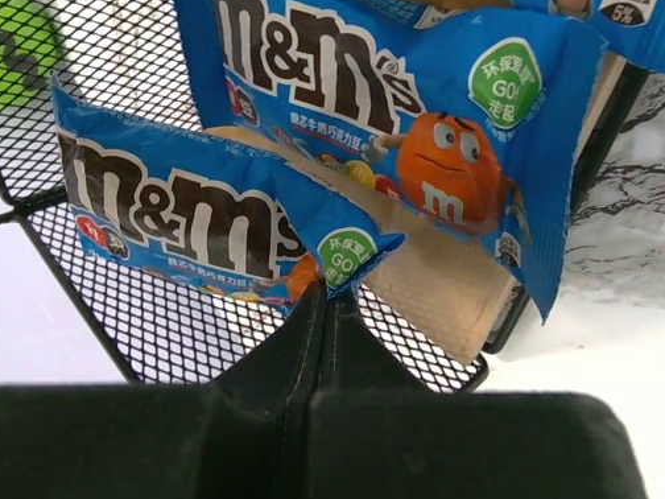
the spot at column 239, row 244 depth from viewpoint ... 14.4 cm
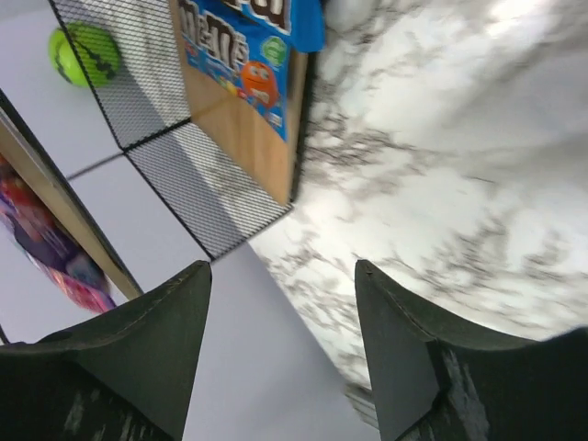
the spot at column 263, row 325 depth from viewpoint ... 57.2 cm
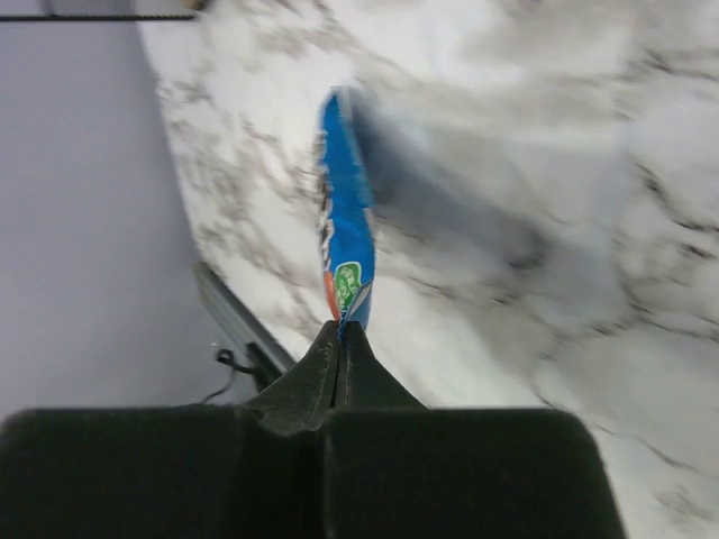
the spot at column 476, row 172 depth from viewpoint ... 16.5 cm
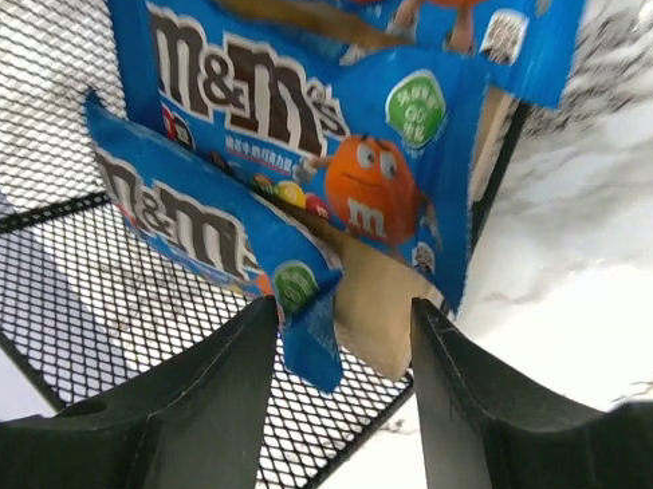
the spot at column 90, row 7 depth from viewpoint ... 23.9 cm
